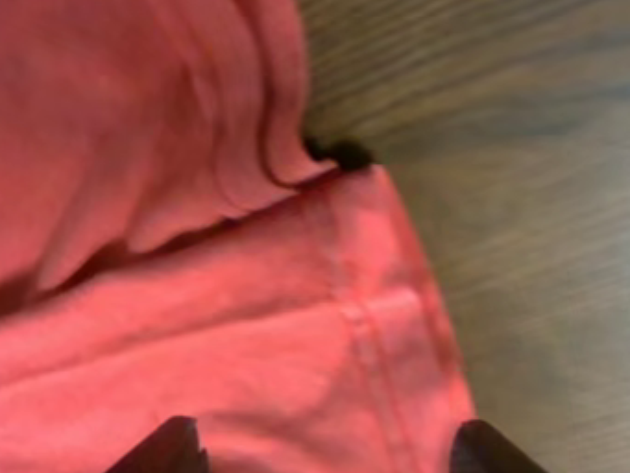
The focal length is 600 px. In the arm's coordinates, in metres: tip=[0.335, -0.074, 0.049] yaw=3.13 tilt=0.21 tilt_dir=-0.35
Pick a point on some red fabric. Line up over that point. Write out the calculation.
Red fabric: pixel (24, 58)
Where the gripper would land: (372, 289)
Gap right in the image ≈ -0.088 m
Gap up in the image ≈ 0.053 m
Image right, in the arm's axes = (cos(yaw), sin(yaw)) = (cos(3.13), sin(3.13)) = (-1.000, 0.012)
Image up, in the arm's axes = (-sin(yaw), cos(yaw)) = (-0.012, -1.000)
Move = gap right * image right + gap up * image up = -0.088 * (-1.000, 0.012) + 0.053 * (-0.012, -1.000) = (0.087, -0.054) m
Goal = tip + move = (0.335, -0.074) + (0.087, -0.054) = (0.422, -0.128) m
Distance to move = sqrt(0.087^2 + (-0.054)^2) = 0.102 m
Lined up already (within 0.02 m)? 0.102 >= 0.02, so no
